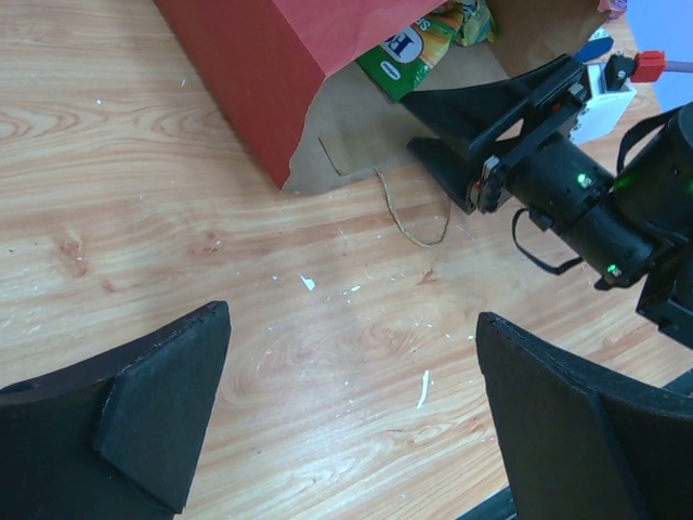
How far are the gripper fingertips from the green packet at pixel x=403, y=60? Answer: ~13.7 inches
